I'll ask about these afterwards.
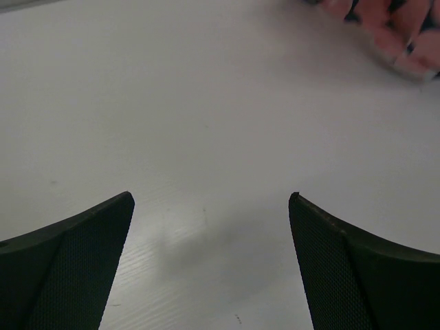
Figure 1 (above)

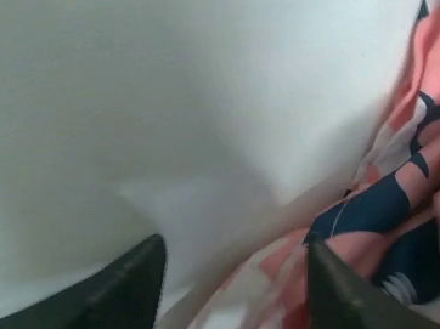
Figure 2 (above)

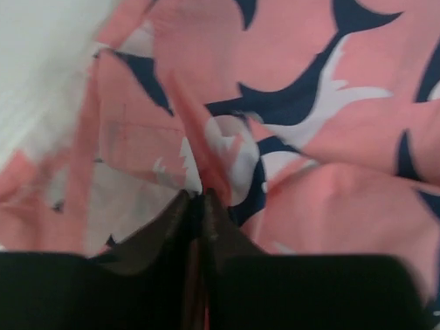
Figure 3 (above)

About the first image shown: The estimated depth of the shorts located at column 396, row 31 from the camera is 43 centimeters.
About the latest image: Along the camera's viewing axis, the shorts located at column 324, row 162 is 18 centimeters out.
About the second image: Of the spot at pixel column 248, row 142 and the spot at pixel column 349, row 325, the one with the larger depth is the spot at pixel column 248, row 142.
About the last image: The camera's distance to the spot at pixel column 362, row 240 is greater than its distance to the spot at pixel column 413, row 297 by 13 centimeters.
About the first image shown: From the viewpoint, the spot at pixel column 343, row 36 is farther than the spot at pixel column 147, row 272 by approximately 15 centimeters.
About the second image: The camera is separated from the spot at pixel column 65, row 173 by 12 centimeters.
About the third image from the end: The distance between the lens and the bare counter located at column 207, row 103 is 41 centimeters.
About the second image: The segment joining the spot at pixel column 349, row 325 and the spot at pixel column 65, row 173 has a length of 8 centimeters.
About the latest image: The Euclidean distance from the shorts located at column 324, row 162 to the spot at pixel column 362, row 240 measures 4 centimeters.
